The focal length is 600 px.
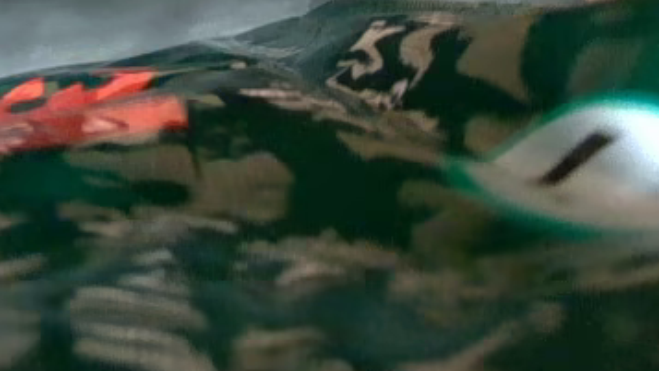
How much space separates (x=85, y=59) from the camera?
131mm

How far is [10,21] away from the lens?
0.123m

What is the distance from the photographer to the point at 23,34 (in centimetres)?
12.5

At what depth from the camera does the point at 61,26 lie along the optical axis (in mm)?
127
